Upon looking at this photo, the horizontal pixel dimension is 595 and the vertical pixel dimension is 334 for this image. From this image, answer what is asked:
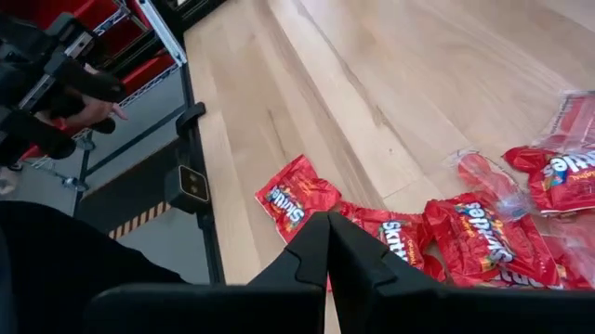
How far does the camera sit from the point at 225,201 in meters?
0.372

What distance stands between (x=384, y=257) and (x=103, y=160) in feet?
8.365

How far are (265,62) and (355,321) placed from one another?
0.442 metres

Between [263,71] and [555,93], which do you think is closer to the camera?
[555,93]

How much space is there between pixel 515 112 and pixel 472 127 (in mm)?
36

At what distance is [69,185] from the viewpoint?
200.4 centimetres

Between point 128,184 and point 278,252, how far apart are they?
75.59 inches

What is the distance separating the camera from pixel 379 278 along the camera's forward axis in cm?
6.1

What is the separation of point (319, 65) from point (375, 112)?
0.120m

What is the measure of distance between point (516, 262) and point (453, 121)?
140 mm

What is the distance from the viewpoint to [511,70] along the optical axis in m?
0.286

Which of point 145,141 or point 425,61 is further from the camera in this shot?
point 145,141

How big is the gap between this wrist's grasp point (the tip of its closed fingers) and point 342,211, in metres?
0.185

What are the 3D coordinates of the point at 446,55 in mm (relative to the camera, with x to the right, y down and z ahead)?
(161, -124, 325)

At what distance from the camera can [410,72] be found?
1.102 feet

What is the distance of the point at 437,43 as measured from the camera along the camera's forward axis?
337 millimetres

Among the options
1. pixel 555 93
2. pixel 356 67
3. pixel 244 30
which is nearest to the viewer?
pixel 555 93

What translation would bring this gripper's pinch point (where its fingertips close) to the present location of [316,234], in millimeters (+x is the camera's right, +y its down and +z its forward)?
(-5, 0, -25)

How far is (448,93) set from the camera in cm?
30.5

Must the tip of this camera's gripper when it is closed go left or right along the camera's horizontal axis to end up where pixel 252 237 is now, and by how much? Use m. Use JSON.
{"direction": "left", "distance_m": 0.061}

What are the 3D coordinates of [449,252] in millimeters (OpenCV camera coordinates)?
(111, 61, 220)

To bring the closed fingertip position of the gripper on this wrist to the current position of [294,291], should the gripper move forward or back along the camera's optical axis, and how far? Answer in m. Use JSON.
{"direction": "back", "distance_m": 0.074}

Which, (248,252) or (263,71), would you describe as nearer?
(248,252)

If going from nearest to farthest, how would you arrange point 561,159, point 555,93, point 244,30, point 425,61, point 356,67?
point 561,159, point 555,93, point 425,61, point 356,67, point 244,30

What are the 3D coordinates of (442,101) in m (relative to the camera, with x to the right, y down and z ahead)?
(0.145, -0.069, 0.304)

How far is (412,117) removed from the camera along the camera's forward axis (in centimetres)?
31.0

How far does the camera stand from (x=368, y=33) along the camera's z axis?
1.285 feet
